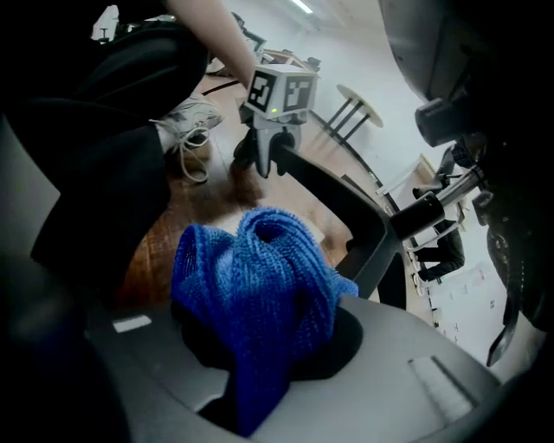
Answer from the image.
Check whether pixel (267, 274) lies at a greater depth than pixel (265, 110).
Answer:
No
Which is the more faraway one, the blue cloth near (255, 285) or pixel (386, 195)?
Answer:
Pixel (386, 195) is further.
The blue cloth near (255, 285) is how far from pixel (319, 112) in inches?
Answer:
Somewhere around 127.1 in.
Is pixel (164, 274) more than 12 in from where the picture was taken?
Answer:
No
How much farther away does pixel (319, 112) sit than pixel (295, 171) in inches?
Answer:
78.1 in farther.
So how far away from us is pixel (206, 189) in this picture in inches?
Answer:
Close to 9.1 in.
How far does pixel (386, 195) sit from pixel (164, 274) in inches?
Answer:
About 108.3 in.
